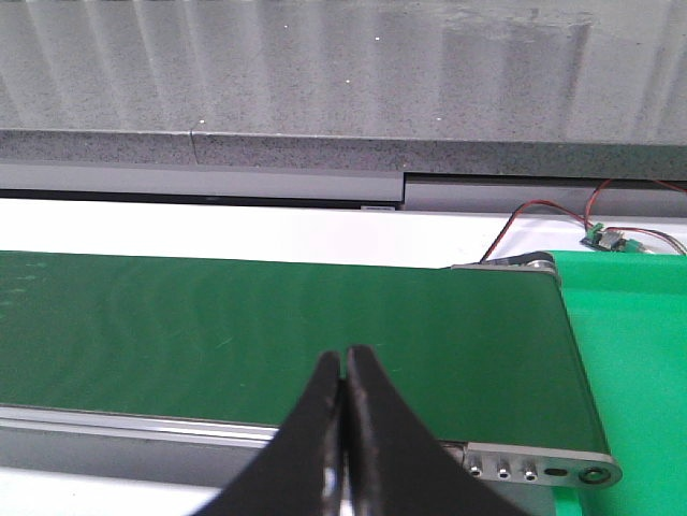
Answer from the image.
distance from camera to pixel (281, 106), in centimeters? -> Close to 61.1 centimeters.
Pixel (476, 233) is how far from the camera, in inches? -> 22.2 inches.
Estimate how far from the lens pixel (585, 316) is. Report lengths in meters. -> Around 0.457 meters.
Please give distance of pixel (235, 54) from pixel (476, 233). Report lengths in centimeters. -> It's about 44.1 centimeters.
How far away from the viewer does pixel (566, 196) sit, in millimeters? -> It's about 574 millimeters away.
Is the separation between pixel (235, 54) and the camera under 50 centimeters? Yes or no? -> No
